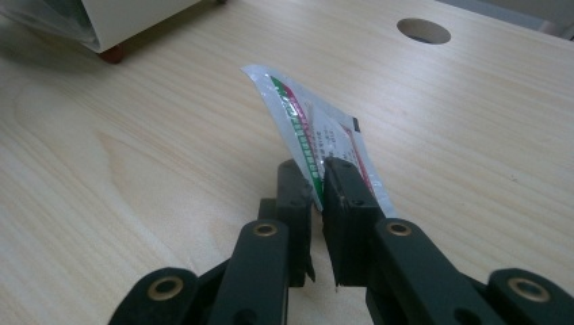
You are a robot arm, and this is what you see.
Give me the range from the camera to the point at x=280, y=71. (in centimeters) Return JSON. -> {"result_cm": 21.0}
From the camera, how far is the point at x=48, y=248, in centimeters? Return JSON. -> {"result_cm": 12.0}
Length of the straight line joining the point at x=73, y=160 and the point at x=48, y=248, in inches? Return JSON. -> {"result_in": 1.9}
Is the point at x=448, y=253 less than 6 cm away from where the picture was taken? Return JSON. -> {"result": false}
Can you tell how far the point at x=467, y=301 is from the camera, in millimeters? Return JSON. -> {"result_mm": 49}
